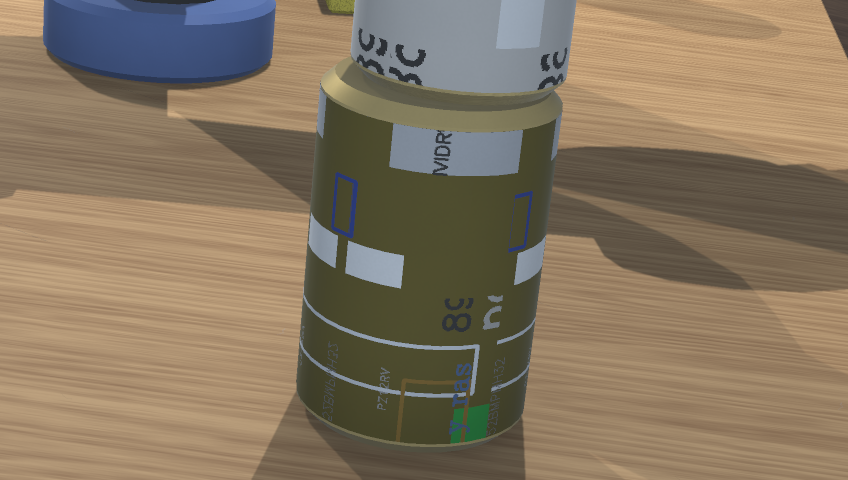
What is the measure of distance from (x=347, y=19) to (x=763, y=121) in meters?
0.258

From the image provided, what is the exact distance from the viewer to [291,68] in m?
0.958

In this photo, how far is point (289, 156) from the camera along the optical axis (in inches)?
32.37

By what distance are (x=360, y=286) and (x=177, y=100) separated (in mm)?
361

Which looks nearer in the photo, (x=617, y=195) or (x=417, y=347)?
(x=417, y=347)

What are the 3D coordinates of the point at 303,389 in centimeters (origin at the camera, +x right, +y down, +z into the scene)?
(-3.8, 4.7, 57.8)

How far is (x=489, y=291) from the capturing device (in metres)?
0.548

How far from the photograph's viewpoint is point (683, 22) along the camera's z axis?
3.754ft

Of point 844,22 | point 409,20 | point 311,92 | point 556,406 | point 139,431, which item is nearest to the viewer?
point 409,20

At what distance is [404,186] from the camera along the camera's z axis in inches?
20.94

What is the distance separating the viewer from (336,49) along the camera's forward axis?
100.2 centimetres

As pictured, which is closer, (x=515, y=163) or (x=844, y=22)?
(x=515, y=163)

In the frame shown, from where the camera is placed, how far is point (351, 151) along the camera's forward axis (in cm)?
53.8

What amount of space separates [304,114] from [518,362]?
1.118 ft

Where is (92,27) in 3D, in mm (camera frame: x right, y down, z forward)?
(-163, -104, 902)

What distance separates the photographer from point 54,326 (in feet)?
2.055

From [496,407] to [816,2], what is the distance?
74.4cm
